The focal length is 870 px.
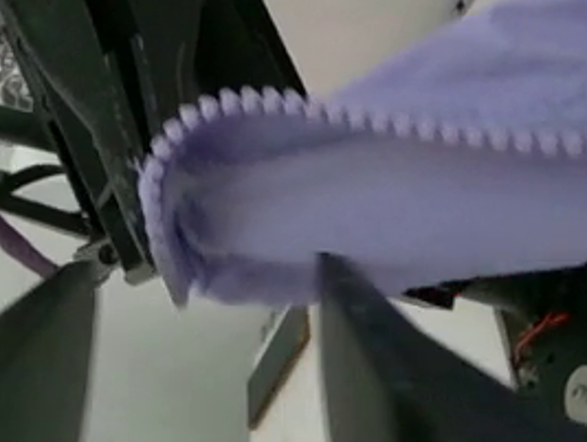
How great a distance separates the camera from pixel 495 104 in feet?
0.45

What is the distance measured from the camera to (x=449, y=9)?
0.75 meters

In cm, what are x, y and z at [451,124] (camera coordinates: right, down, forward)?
(2.4, -1.5, 13.6)

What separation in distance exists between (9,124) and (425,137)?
236 mm

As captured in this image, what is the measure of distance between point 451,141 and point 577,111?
0.02 m

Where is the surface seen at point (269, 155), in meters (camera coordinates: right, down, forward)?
(-0.004, -0.011, 0.146)

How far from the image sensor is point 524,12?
14.0 centimetres

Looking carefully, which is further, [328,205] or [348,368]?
[328,205]

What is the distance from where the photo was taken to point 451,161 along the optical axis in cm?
14.2

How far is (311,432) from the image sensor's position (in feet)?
2.71

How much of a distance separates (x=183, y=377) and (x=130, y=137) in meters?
0.94

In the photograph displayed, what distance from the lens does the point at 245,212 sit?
152 mm

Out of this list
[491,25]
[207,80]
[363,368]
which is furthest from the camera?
[207,80]

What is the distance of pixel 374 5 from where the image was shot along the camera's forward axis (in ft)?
2.46

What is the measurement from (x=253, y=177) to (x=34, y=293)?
4.3cm

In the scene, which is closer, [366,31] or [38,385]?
[38,385]

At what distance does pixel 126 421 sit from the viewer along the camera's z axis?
3.717 feet

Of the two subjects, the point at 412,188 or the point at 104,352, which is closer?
the point at 412,188

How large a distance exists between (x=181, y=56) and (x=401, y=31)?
600 mm

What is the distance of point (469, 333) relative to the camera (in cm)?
61.0

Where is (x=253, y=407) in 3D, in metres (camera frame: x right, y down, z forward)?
(-0.047, 0.217, 1.030)

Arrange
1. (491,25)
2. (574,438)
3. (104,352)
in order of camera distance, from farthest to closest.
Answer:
(104,352)
(491,25)
(574,438)

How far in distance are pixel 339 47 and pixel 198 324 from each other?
0.42 metres
